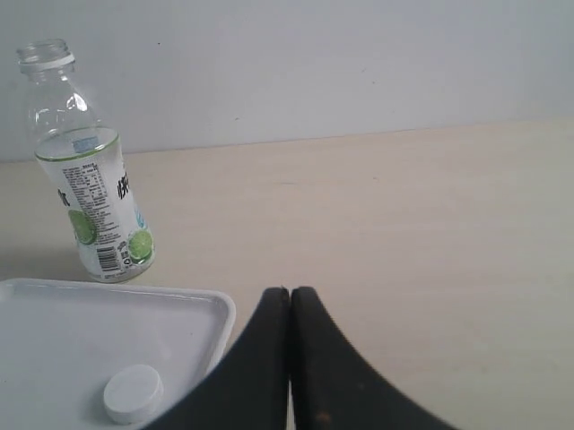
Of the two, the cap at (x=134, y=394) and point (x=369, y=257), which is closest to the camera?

cap at (x=134, y=394)

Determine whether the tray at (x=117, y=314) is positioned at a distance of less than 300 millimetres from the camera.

no

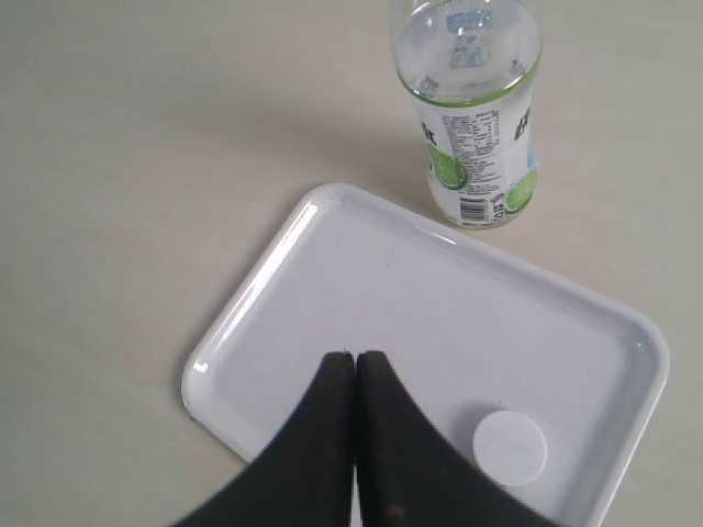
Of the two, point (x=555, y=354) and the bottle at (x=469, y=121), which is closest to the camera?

bottle at (x=469, y=121)

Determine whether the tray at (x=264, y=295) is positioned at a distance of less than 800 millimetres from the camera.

yes

